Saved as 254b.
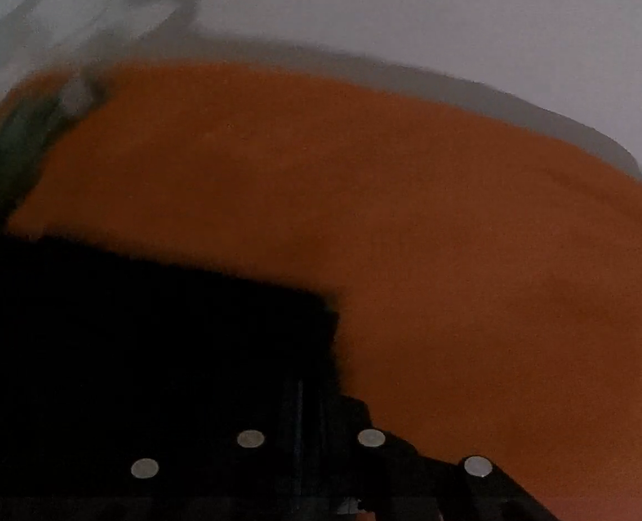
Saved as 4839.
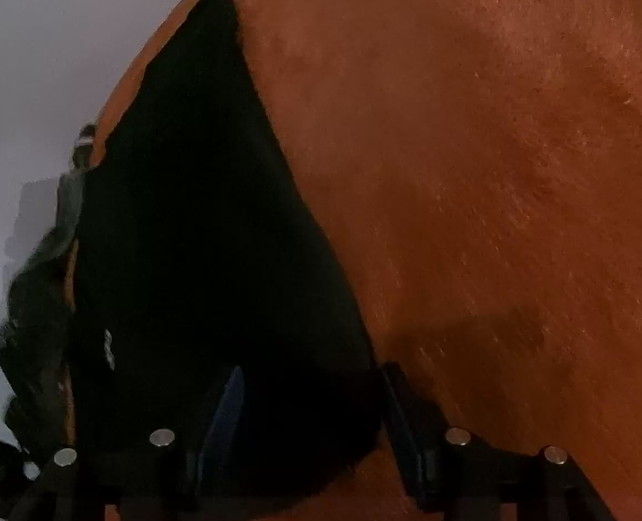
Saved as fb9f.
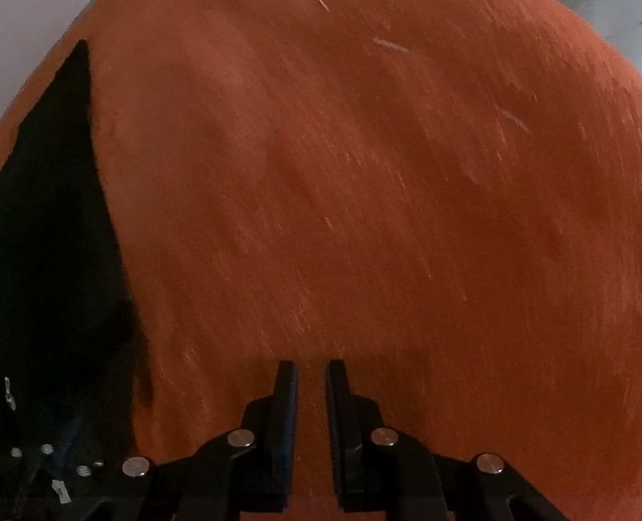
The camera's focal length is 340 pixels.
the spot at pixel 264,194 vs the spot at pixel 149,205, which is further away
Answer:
spot at pixel 149,205
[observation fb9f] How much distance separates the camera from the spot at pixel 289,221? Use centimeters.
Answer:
19.4
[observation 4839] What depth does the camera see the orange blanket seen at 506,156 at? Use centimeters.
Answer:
12.8
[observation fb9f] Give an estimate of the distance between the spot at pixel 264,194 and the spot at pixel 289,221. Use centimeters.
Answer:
2.6
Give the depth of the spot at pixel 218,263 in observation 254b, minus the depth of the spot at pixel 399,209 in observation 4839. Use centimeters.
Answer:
7.9
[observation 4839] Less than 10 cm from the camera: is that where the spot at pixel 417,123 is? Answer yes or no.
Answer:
no
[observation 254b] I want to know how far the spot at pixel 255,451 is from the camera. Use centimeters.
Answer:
7.6
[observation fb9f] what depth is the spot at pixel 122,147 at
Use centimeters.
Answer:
27.5
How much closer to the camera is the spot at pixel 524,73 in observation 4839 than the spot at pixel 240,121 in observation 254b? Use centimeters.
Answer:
19.7
